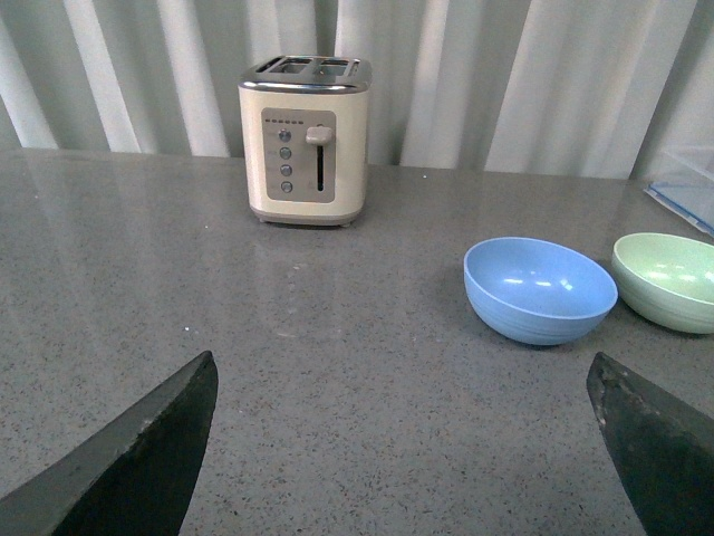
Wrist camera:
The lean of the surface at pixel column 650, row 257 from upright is 33 degrees.
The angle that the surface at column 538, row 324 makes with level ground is 77 degrees.
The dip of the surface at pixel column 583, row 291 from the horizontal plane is 63 degrees.
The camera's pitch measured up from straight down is 59 degrees.
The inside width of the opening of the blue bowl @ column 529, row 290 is 5.0 inches.
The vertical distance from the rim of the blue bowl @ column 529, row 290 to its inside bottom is 1.8 inches.
